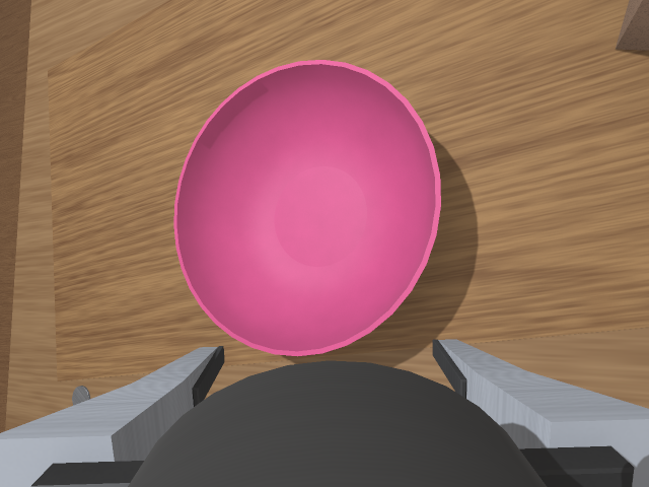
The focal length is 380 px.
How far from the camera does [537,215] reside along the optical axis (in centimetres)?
23.9

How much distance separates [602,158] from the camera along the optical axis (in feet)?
0.750

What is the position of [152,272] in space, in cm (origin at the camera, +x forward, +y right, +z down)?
(36.4, -16.7, 2.8)

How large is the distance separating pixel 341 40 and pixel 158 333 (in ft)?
1.005

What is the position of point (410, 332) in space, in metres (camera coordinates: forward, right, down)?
(0.264, 0.060, 0.062)

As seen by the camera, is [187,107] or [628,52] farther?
[187,107]

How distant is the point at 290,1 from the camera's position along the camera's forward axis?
330 millimetres

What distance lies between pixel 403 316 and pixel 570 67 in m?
0.194

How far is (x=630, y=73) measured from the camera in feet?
0.745

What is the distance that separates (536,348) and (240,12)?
369mm

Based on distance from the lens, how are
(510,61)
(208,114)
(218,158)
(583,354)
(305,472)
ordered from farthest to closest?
(208,114), (218,158), (510,61), (583,354), (305,472)

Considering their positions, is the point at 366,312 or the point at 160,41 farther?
the point at 160,41

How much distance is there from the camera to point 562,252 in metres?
0.232

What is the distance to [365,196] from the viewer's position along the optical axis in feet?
0.924

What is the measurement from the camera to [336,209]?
29.0 cm

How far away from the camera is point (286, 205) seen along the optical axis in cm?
30.8

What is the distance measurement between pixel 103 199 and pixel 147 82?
131 mm
